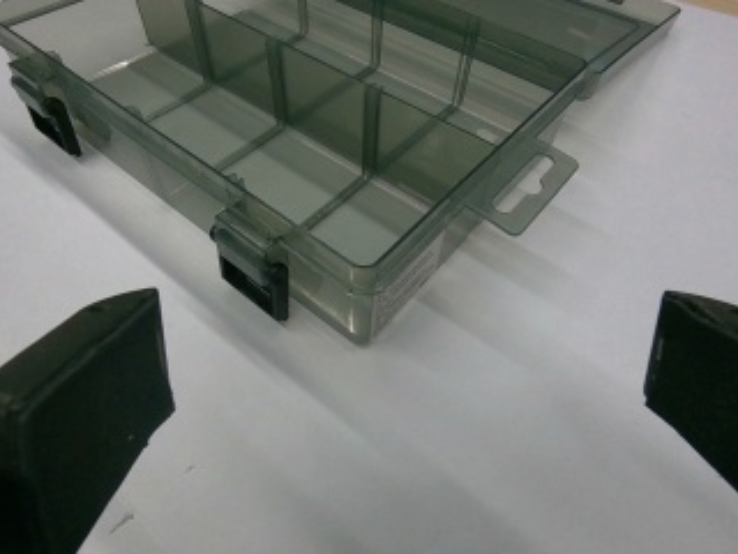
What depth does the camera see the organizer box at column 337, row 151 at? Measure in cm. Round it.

about 20 centimetres

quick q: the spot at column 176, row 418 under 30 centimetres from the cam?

yep

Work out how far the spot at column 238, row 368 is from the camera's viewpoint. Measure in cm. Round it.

about 15 centimetres

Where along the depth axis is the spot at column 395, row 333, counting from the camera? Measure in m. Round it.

about 0.16 metres

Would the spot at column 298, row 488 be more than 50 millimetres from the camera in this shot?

yep

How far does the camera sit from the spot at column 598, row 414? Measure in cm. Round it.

about 14 centimetres

